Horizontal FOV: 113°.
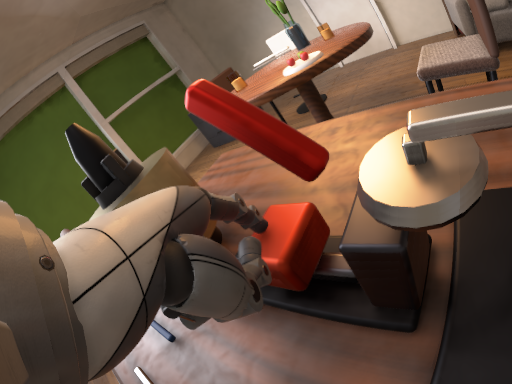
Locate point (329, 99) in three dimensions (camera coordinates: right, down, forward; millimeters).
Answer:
(878, -1104, 2881)

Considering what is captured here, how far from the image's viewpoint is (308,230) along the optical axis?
0.674 feet

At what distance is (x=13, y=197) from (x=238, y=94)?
348.0 centimetres

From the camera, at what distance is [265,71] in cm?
197.7

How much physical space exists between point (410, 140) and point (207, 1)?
514.6 centimetres

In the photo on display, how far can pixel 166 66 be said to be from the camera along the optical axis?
4.504 metres

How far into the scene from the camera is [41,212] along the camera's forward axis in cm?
283.8

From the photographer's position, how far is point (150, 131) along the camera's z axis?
422.8cm

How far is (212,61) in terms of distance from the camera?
15.848 ft

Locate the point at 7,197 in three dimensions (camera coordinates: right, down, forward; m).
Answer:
(-3.503, 0.078, 2.463)

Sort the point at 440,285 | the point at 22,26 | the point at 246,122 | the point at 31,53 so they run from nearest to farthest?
the point at 246,122 < the point at 440,285 < the point at 22,26 < the point at 31,53

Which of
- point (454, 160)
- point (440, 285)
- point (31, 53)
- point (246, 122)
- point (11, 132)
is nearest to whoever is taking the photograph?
point (454, 160)

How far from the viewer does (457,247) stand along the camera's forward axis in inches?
6.24

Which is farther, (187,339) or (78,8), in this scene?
(78,8)

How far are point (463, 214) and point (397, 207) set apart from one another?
0.029m

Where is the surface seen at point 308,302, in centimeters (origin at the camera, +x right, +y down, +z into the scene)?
(4.7, 9.9, 21.4)

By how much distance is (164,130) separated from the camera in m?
4.426

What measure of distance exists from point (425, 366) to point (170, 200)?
192 mm

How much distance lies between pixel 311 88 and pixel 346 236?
6.183 feet

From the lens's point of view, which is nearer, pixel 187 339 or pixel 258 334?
pixel 258 334

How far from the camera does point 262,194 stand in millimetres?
432

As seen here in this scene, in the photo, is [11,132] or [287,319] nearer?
[287,319]

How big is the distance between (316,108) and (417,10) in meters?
2.613
